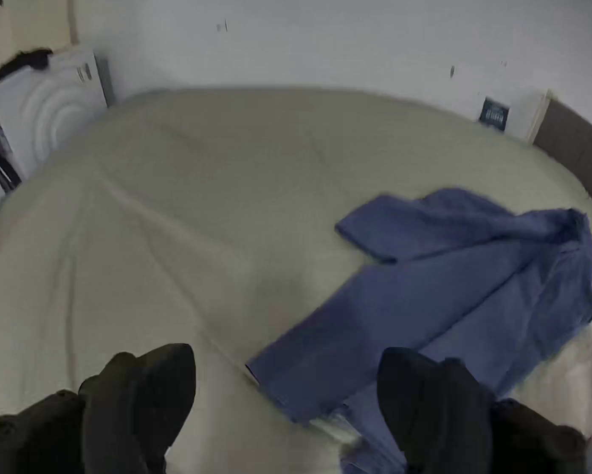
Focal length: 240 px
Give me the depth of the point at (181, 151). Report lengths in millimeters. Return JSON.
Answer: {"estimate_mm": 385}
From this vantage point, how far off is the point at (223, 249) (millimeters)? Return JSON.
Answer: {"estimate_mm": 242}
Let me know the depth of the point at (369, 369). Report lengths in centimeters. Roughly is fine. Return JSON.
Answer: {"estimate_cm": 16}
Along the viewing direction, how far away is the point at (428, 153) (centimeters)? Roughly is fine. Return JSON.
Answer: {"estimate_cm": 44}
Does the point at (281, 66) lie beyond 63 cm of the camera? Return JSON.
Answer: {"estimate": true}
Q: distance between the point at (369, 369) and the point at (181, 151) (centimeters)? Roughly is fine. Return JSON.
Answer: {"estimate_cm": 43}
